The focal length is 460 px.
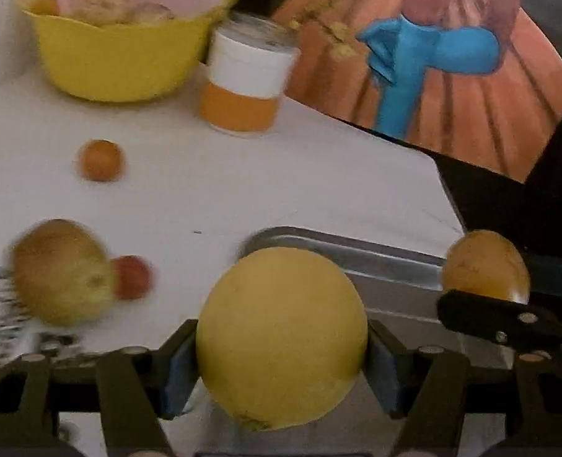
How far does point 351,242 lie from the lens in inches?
12.67

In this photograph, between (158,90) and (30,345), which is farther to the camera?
(158,90)

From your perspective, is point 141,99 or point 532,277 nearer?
point 532,277

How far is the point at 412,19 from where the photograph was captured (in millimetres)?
683

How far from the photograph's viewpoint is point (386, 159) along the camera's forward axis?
49.7 cm

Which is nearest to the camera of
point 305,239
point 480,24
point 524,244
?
point 305,239

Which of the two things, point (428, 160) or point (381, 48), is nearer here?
point (428, 160)

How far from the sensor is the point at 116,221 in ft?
0.953

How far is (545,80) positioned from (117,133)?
0.748 metres

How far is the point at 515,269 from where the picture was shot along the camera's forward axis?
0.179 meters

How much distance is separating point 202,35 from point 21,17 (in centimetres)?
19.6

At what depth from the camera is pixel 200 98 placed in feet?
1.421

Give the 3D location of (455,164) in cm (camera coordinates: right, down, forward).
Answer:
(33.6, -12.2, 83.8)

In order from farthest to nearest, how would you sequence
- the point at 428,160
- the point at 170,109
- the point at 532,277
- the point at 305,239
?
the point at 428,160, the point at 170,109, the point at 305,239, the point at 532,277

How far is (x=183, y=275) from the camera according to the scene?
0.885ft

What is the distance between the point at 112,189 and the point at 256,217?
10.8 centimetres

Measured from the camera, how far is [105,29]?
0.322m

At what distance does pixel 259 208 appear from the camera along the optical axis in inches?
13.79

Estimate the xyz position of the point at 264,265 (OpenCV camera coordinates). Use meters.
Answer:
(-0.005, 0.011, 0.132)

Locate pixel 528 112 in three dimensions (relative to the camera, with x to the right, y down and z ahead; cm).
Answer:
(47.0, -21.7, 76.1)

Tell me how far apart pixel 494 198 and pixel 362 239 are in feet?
2.118

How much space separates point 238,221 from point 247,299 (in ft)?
0.685

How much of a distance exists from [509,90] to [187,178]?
0.659 m
